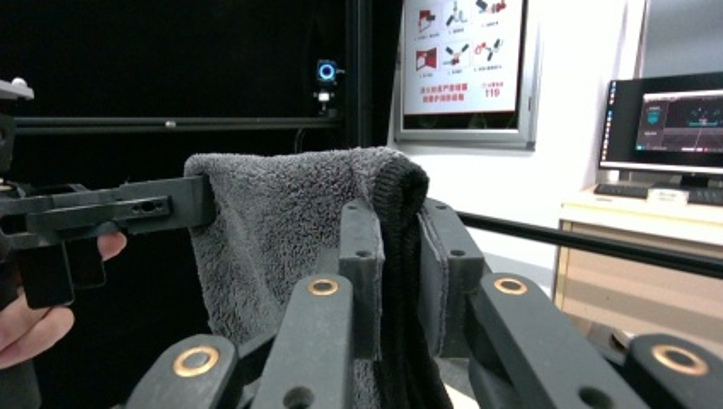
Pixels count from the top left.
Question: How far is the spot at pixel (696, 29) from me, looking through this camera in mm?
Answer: 1436 mm.

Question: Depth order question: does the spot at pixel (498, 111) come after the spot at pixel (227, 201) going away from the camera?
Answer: Yes.

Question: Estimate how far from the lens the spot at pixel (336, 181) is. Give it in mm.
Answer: 114 mm.

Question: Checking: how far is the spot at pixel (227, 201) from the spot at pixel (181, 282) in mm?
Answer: 1286 mm.

